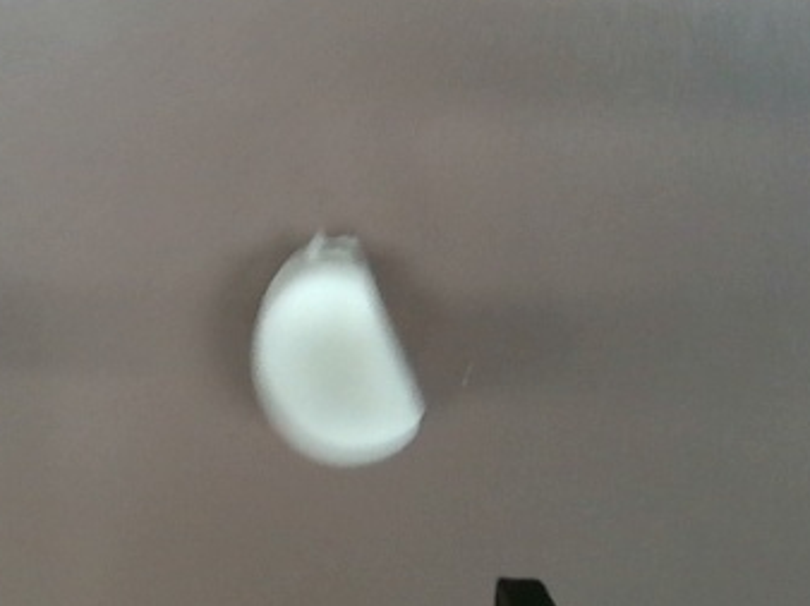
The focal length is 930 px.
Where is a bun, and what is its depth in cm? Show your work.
Pixel: (339, 355)
Opposite edges: (255, 386), (394, 328)
Size in pixels = sqrt((394 - 255)^2 + (386 - 328)^2) = 151 px
True size ≈ 4.6 cm
Distance from the camera = focal length * true size / size in pixels = 930 * 4.6 / 151 = 28.3 cm
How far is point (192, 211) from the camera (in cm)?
30.2
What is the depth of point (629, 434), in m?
0.323
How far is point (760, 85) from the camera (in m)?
0.288
